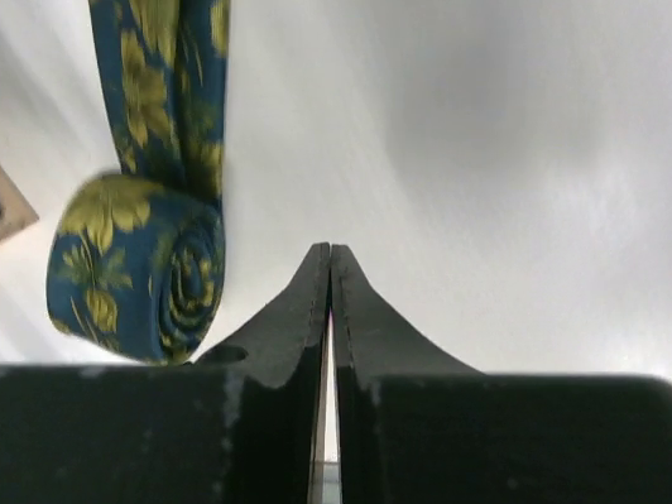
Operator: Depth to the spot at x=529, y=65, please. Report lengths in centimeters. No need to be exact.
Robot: 16 centimeters
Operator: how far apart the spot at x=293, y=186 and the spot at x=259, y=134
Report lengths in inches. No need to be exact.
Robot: 1 inch
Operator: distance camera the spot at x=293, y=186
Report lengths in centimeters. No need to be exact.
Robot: 21 centimeters
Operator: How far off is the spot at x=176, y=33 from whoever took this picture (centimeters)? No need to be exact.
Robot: 19 centimeters
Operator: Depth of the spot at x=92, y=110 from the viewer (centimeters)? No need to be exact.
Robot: 24 centimeters
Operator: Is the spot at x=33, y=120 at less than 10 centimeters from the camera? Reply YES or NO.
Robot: NO
